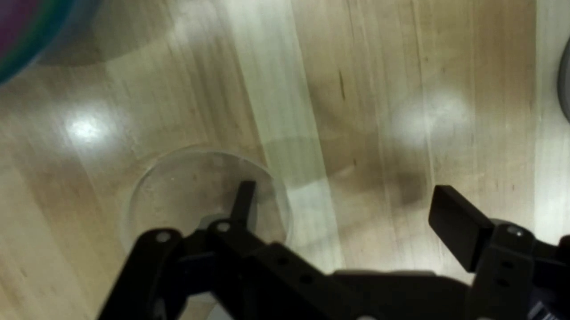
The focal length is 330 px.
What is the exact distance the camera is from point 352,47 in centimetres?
14.4

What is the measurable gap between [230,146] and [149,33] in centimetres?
5.8

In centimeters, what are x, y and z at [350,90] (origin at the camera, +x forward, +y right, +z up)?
(15.0, 3.0, 3.2)

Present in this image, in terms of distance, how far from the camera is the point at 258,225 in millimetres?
167

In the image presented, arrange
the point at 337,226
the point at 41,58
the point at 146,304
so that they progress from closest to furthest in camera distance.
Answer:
the point at 146,304 → the point at 41,58 → the point at 337,226

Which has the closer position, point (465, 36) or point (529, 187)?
point (465, 36)

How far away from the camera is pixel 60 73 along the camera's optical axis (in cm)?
13.8

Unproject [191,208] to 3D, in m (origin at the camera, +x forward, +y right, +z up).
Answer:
(0.161, -0.046, -0.024)

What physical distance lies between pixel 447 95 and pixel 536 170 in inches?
2.64

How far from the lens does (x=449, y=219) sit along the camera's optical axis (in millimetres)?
144

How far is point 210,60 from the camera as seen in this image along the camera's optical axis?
0.142m

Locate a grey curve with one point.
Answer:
(567, 79)

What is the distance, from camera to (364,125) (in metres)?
0.155

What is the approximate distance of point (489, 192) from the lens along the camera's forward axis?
17.2 cm

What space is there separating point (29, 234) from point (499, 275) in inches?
7.65

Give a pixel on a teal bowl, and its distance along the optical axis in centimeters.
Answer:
(33, 40), 8.4 centimeters

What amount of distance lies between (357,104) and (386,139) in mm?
23

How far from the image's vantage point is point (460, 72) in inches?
5.96

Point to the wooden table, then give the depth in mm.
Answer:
[379,111], 154 mm

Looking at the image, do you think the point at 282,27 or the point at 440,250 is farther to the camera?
the point at 440,250
